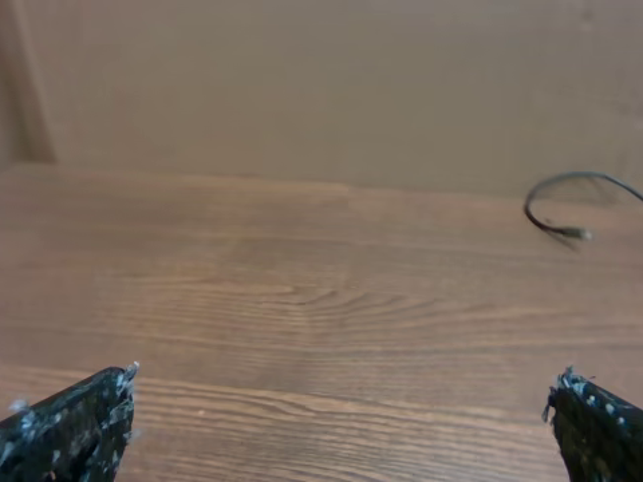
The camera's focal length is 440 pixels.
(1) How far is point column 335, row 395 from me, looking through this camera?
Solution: 11.9 in
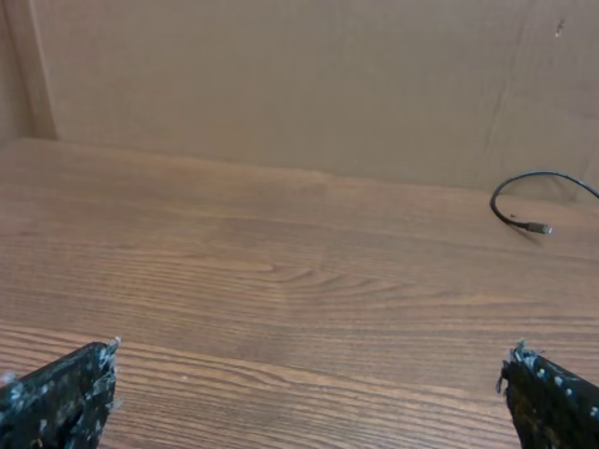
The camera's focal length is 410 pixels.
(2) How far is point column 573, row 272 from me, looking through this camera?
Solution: 16.8 in
